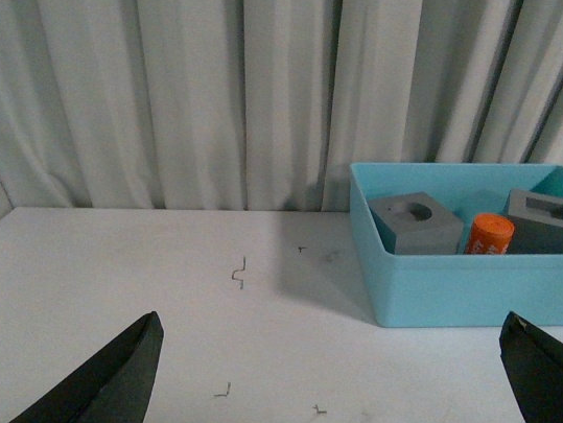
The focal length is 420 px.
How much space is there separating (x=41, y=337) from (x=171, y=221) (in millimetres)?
253

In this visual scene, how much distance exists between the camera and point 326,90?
580 millimetres

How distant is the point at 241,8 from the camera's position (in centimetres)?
53.8

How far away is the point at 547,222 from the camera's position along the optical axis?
49.4 centimetres

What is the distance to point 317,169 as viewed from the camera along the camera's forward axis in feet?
2.104

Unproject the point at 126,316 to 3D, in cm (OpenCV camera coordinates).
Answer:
(-17.7, 12.1, 47.3)

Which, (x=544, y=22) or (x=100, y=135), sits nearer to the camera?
(x=544, y=22)

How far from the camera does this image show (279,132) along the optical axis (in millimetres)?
603

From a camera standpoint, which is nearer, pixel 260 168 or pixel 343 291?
pixel 343 291

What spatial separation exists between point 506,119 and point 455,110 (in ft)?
0.247

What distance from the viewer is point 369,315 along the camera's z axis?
474 millimetres

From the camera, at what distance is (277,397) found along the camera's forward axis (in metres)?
0.380

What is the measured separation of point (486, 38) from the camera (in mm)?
543

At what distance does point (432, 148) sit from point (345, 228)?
0.591 ft

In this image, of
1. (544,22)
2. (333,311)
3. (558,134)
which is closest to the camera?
(333,311)

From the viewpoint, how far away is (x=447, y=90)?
59.3 cm

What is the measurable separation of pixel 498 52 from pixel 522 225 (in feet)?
0.789

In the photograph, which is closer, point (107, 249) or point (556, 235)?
point (556, 235)

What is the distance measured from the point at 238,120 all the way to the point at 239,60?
0.273 feet

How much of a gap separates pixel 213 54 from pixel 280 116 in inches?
4.68

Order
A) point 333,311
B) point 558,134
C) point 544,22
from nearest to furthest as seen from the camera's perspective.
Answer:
point 333,311 → point 544,22 → point 558,134

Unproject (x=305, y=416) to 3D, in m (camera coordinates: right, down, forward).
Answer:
(0.021, 0.182, 0.362)

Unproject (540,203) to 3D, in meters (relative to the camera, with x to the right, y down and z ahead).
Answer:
(0.345, -0.011, 0.549)
